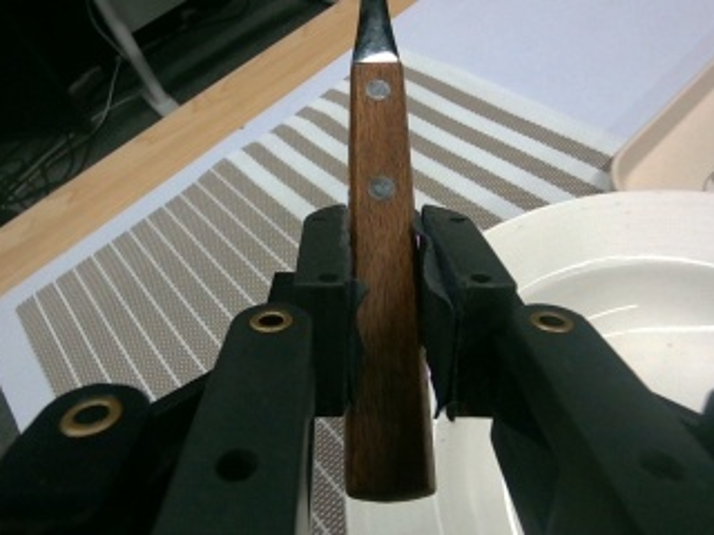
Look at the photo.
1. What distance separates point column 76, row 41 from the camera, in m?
Estimated at 1.393 metres.
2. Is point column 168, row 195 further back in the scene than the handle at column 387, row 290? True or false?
true
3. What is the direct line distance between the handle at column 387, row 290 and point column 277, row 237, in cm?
roughly 17.1 centimetres
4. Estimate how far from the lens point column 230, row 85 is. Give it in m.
Looks like 0.400 metres.
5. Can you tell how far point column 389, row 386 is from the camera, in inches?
Looks like 3.7 inches.
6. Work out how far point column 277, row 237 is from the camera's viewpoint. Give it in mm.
Depth: 265 millimetres.
